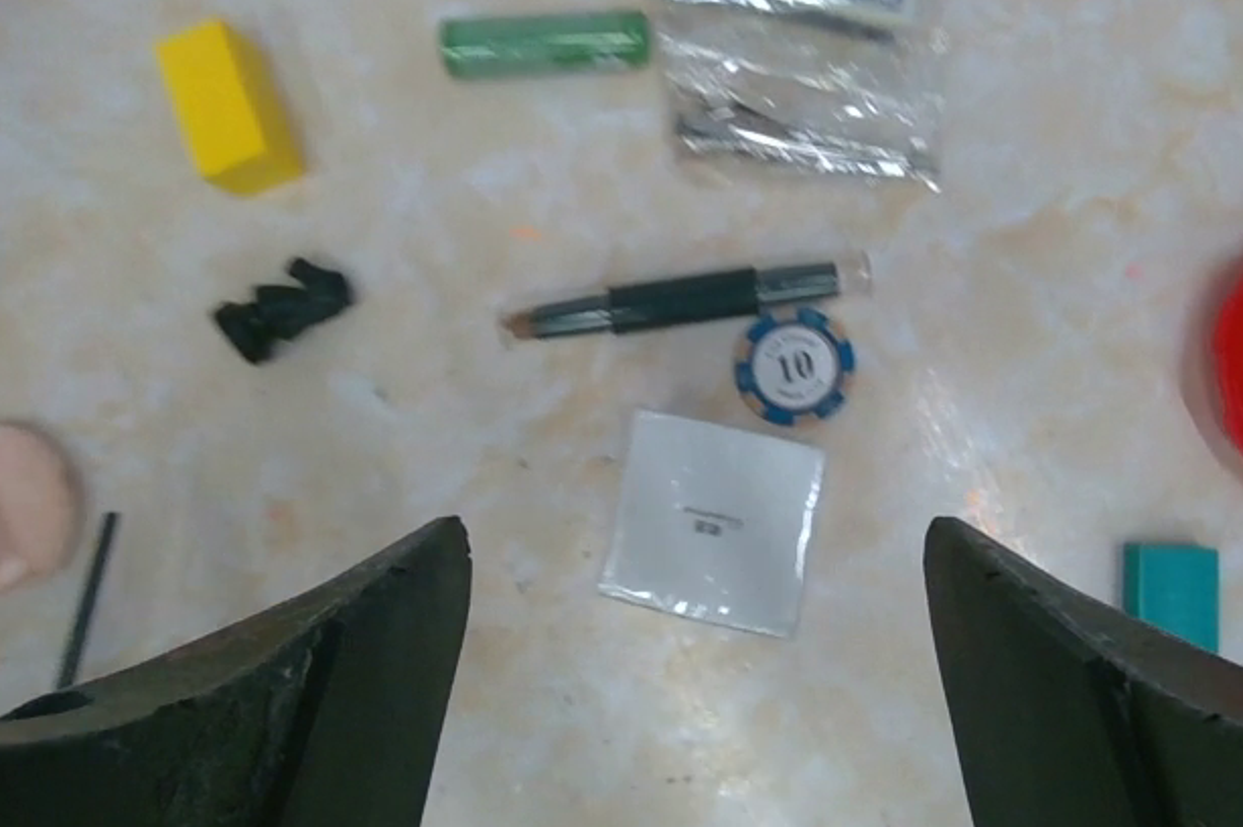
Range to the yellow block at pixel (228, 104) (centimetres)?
Roughly 28.6 cm.
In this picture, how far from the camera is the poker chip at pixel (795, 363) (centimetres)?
The depth is 29.3 cm.
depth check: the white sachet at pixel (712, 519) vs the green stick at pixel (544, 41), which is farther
The green stick is the farther one.
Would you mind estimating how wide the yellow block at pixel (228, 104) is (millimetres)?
33 mm wide.
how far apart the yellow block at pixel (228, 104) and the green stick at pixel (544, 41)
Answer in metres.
Looks like 0.106 m.
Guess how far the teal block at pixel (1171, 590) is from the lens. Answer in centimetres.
It's about 27.2 cm away.
